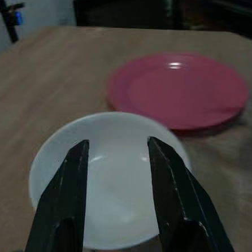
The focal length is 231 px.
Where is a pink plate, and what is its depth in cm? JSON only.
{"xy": [176, 89], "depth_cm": 35.4}
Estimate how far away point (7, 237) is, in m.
0.22
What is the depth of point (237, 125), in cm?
28.2
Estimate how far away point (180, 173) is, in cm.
7.8
